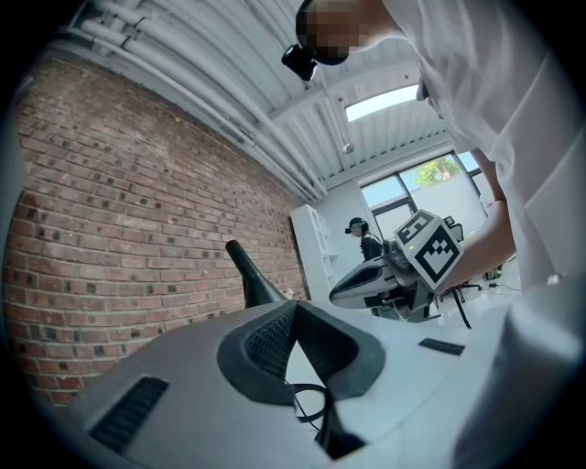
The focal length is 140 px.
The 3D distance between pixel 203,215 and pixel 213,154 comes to 0.613 m.
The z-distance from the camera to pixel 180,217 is 0.629 m.
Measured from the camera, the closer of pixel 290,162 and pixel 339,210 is pixel 290,162.
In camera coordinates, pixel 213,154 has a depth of 0.980 m.
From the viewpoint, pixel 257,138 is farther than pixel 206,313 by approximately 0.724 m.
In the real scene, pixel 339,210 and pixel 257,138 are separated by 2.048 m, point to point.
